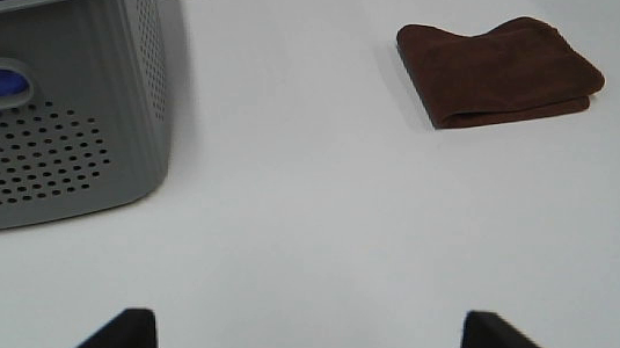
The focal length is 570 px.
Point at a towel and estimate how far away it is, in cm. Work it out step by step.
Position in the image: (498, 71)
Edge pixels: (410, 78), (592, 65)
Size in pixels = sqrt((592 - 410)^2 + (78 - 65)^2) = 182 px
True size: about 17.7 cm
Distance = focal length * true size / size in pixels = 570 * 17.7 / 182 = 55.4 cm
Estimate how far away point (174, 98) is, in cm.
55.9
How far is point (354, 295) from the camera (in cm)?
41.5
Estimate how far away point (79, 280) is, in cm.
42.1
